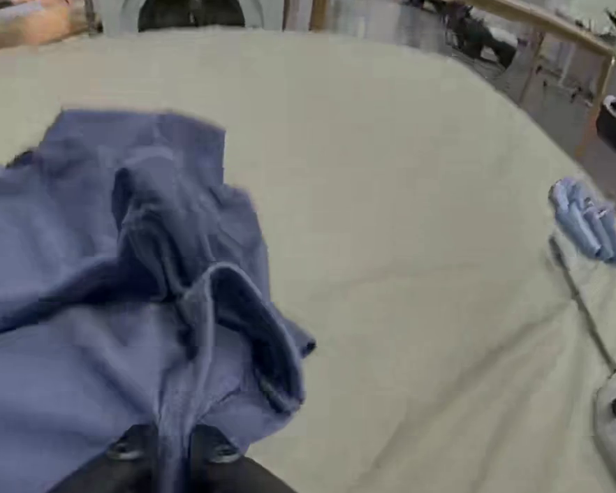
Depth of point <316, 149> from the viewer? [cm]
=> approx. 43.3 centimeters
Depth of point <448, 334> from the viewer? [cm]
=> approx. 28.1 centimeters
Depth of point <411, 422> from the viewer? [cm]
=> approx. 22.7 centimeters
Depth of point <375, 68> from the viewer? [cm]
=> approx. 70.7 centimeters
